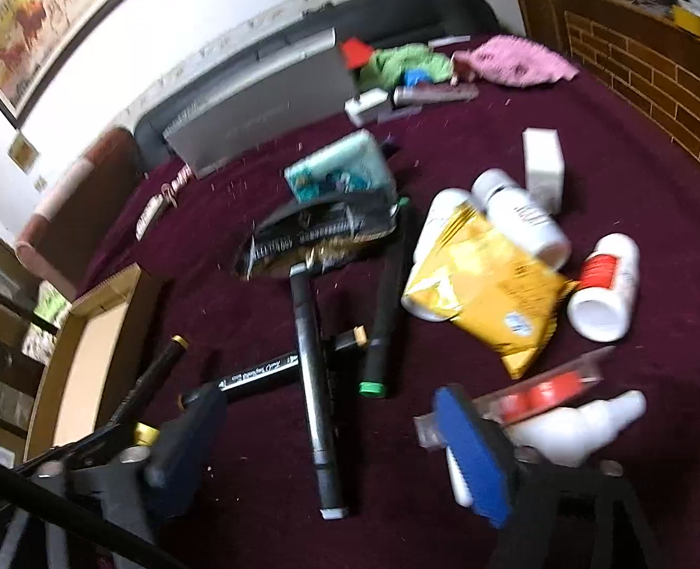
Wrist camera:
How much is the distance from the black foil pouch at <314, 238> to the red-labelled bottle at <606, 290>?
18.3 centimeters
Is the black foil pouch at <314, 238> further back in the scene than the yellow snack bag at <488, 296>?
yes
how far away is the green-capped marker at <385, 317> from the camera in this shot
18.0 centimeters
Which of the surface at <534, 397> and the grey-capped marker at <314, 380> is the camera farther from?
the grey-capped marker at <314, 380>
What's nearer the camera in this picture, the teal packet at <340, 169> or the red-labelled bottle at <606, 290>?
the red-labelled bottle
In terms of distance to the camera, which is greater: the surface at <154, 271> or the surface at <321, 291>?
the surface at <154, 271>
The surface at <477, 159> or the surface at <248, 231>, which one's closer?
the surface at <477, 159>
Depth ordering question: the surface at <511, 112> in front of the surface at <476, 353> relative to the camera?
no
